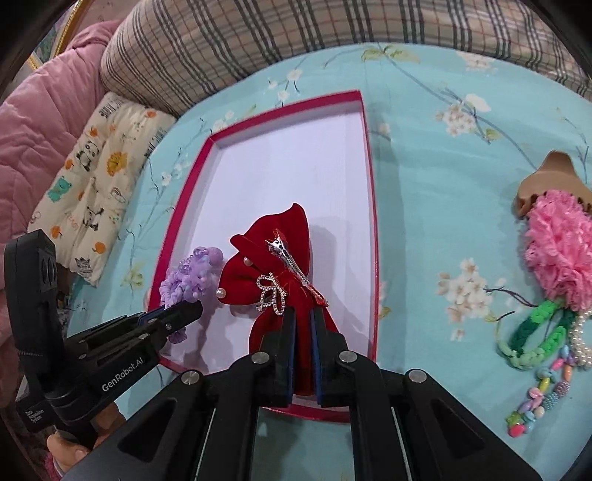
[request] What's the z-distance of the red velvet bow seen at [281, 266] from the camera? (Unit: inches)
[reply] 5.4 inches
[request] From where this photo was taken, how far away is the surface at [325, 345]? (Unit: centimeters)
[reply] 8.6 centimeters
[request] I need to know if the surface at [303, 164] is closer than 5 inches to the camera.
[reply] nope
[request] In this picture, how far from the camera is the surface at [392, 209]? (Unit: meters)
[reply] 0.165 meters
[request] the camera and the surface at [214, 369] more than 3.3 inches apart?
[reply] yep
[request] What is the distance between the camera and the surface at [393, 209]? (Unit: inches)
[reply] 6.5 inches
